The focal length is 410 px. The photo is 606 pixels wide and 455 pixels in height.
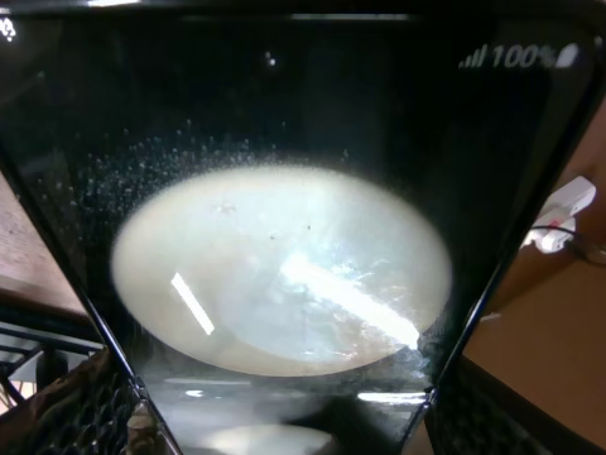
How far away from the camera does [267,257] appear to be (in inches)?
2.70

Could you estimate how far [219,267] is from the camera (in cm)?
7.0

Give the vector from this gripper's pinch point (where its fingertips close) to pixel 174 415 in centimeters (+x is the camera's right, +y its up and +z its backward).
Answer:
(-2.8, -1.2, -0.4)

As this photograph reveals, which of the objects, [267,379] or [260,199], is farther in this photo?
[267,379]

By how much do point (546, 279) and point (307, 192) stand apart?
1.029 meters

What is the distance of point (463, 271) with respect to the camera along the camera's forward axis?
0.070 meters

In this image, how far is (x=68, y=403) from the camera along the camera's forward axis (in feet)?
0.219

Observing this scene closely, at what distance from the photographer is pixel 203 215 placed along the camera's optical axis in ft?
0.208

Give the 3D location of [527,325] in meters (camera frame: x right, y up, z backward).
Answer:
(0.492, -0.216, -0.911)

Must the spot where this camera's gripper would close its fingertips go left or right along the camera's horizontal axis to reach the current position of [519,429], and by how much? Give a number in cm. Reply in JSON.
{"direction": "right", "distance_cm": 3.8}

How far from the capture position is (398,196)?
62 millimetres

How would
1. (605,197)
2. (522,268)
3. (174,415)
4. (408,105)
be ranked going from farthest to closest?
(522,268) > (605,197) > (174,415) > (408,105)

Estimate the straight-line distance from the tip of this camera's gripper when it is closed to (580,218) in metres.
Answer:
0.791

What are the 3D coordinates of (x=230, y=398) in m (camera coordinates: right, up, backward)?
(-0.017, -0.040, -0.095)

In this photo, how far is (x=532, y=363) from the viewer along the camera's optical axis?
87.5 centimetres

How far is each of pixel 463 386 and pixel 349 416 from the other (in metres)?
0.030

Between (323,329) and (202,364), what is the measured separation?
1.10 inches

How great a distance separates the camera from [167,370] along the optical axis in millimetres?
87

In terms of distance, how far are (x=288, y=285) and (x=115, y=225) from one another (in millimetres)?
30

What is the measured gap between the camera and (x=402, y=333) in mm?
80

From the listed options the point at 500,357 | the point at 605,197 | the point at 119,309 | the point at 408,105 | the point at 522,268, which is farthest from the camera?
the point at 500,357

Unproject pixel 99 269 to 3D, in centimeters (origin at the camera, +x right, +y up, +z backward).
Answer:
(-3.5, -0.7, -6.9)

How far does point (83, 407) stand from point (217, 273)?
34mm

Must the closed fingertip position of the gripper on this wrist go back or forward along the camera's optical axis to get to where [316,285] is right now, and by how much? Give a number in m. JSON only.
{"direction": "back", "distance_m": 0.022}

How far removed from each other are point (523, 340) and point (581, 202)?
0.429m

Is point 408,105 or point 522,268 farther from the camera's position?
point 522,268

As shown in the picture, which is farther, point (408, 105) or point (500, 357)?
point (500, 357)
